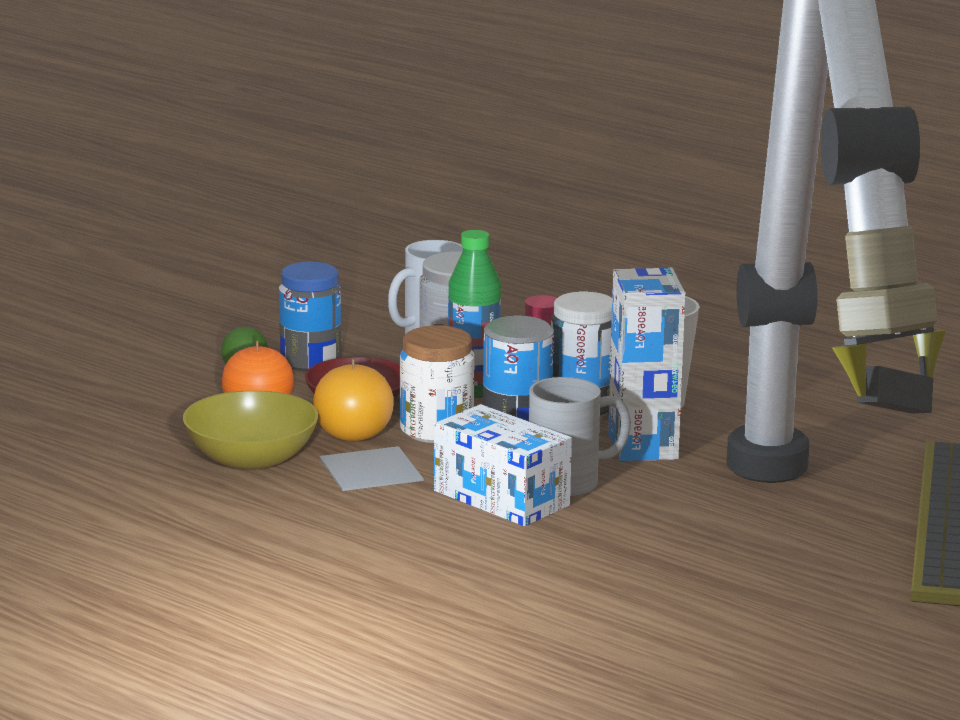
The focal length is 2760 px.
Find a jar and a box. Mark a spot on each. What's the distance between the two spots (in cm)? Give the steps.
Jar: at (309, 314), depth ≈ 306.0 cm
Box: at (502, 464), depth ≈ 271.6 cm
Offset across the image ≈ 26.1 cm
Depth offset = 306.0 - 271.6 = 34.4 cm
Distance = sqrt(offset across the image^2 + depth offset^2) = sqrt(26.1^2 + 34.4^2) = 43.2 cm
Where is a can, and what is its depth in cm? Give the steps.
Position in the image: (515, 362)
Opposite edges: (483, 367), (552, 369)
Apparent span = sqrt((552 - 483)^2 + (369 - 367)^2) = 69 px
Real span ≈ 7.3 cm
Distance from the camera = focal length * real span / apparent span = 2760 * 7.3 / 69 = 292.0 cm
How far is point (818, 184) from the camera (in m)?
3.743
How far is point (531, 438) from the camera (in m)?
2.733
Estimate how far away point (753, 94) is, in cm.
414.5
